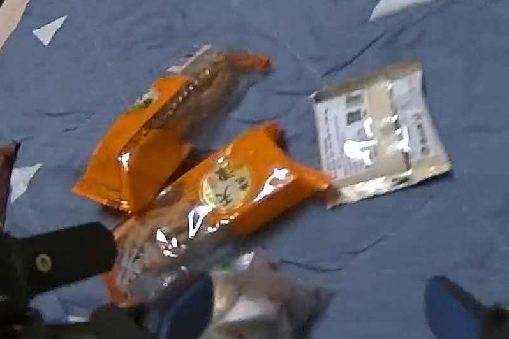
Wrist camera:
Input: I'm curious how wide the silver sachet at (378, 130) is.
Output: 63 millimetres
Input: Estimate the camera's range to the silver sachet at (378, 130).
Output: 249 millimetres
